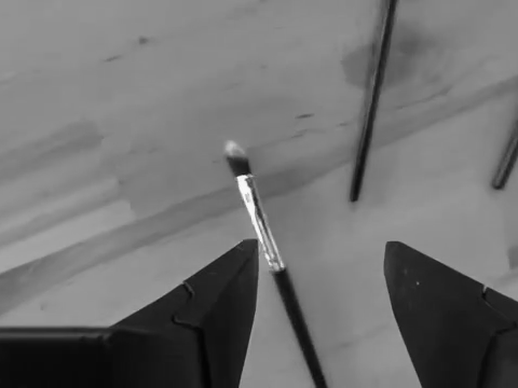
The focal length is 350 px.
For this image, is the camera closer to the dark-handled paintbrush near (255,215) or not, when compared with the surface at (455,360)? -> No
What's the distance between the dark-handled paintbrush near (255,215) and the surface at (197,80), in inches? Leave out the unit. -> 2.2
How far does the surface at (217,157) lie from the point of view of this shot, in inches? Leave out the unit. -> 5.2
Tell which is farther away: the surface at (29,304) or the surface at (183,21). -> surface at (29,304)
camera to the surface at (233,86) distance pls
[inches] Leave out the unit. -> 5.0
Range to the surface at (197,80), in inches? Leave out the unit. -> 4.9
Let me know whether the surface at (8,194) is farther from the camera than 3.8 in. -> Yes
